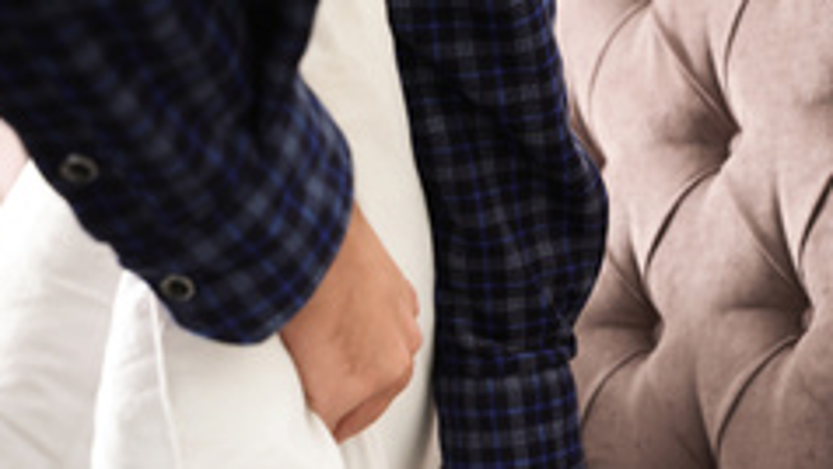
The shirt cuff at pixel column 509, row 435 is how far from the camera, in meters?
roughly 1.29 meters

